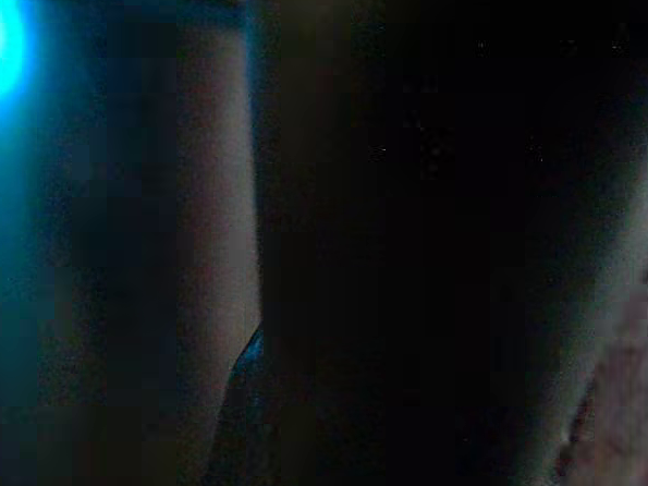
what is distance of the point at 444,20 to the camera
About 2.1 inches.
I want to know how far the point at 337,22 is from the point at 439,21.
About 0.5 inches.
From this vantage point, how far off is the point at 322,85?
About 2.3 inches.
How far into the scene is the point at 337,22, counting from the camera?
About 2.2 inches.
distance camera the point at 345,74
About 2.2 inches.
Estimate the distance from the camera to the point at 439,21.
About 2.1 inches.
